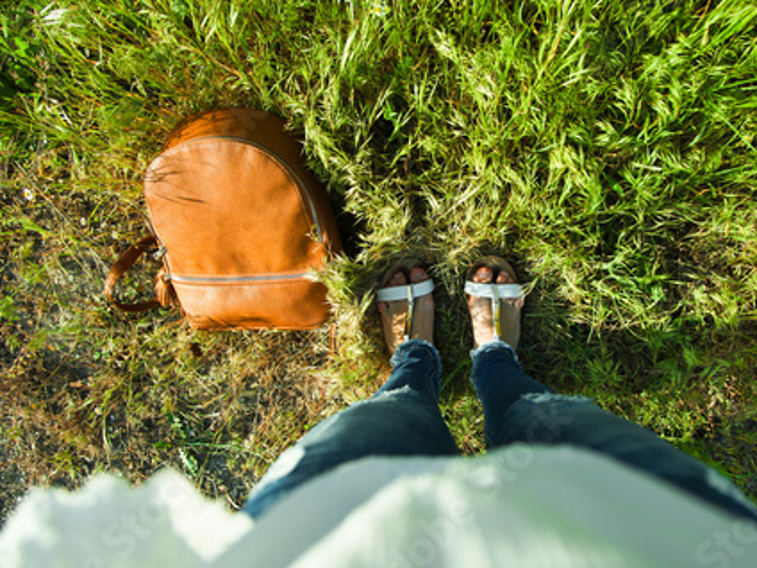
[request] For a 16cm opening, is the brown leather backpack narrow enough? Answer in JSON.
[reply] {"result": false}
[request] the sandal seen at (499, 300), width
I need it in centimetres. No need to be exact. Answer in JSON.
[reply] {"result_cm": 9}
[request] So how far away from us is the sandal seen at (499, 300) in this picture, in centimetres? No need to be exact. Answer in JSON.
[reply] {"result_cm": 84}
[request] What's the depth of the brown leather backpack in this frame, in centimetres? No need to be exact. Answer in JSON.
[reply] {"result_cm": 75}
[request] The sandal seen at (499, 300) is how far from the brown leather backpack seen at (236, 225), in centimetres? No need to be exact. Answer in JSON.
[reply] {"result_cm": 42}
